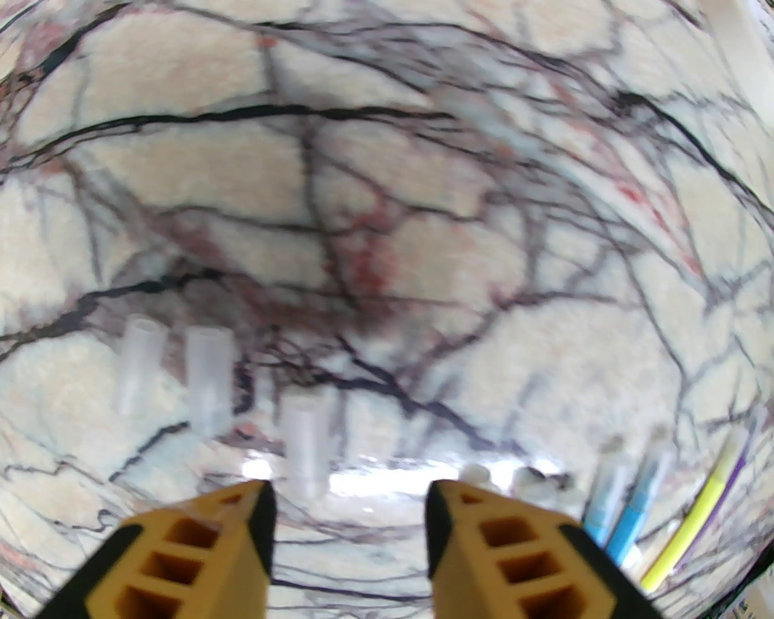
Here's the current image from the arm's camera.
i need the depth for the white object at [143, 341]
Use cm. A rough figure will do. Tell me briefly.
Its depth is about 12 centimeters.
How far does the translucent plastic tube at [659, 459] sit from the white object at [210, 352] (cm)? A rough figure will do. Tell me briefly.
My estimate is 21 centimeters.
